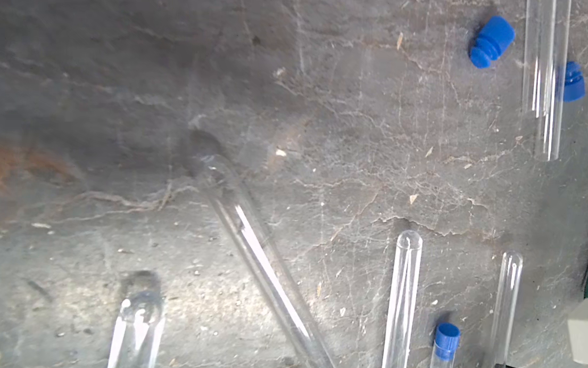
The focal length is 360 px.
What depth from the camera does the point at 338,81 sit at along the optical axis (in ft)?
0.488

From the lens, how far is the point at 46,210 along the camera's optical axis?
0.412 feet

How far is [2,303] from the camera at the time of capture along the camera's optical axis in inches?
5.02

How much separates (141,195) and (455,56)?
0.481ft

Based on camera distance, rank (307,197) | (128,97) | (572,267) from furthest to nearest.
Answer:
(572,267) > (307,197) > (128,97)

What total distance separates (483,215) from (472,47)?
97 millimetres

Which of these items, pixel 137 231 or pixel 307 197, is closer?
pixel 137 231

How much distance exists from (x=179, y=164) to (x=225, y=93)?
2.7cm

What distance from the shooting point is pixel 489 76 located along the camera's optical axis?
18.0 cm

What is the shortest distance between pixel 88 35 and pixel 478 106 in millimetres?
167

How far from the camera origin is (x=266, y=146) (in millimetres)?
144

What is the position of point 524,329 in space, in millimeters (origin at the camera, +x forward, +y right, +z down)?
(271, 205, 121)

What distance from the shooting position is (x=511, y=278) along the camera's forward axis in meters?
0.241

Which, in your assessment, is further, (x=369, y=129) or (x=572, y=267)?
(x=572, y=267)

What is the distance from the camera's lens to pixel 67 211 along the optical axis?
12.7 centimetres

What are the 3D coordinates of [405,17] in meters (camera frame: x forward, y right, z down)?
(0.153, 0.049, -0.067)

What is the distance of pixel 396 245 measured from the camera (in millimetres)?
180

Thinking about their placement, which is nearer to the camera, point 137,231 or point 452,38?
point 137,231

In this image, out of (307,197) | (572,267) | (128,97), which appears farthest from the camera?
(572,267)

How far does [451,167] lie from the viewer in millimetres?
186

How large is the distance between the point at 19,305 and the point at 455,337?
0.678ft

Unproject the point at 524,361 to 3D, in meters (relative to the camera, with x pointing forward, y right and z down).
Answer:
(0.288, 0.218, 0.159)

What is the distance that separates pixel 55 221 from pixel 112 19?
5.8 centimetres
